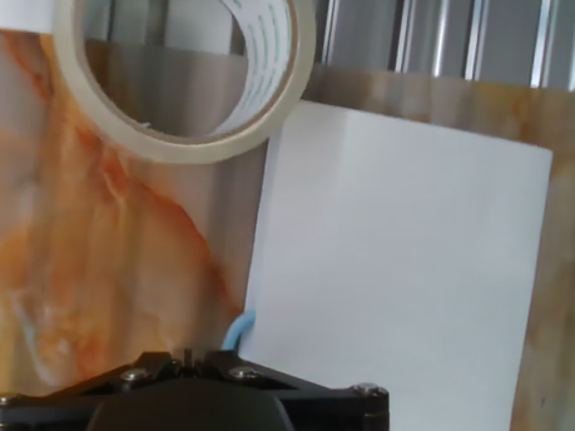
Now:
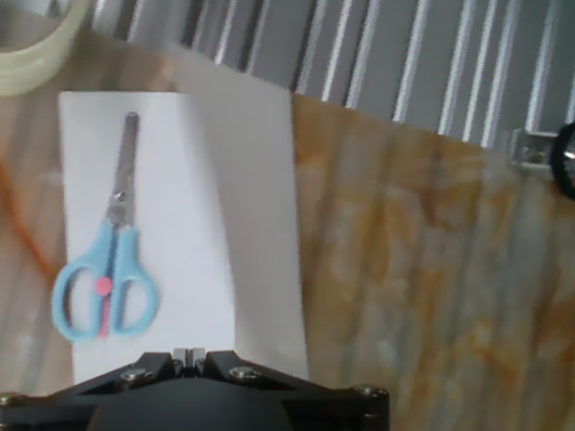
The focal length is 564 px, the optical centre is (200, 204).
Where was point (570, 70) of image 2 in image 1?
out of view
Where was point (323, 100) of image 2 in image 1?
out of view
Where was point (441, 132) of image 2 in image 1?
out of view
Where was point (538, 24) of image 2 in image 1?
out of view
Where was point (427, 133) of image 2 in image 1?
out of view
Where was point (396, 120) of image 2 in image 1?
out of view
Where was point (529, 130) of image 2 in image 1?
out of view
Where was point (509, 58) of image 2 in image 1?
out of view
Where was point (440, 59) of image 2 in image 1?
out of view
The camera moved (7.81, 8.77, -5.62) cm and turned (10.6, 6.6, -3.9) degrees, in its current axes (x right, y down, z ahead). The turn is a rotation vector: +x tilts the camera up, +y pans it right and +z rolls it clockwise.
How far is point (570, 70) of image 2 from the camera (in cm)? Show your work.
In image 1: out of view, so can't triangulate
Depth ≈ 47.1 cm
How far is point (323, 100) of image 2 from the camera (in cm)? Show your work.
In image 1: out of view, so can't triangulate
Depth ≈ 38.8 cm
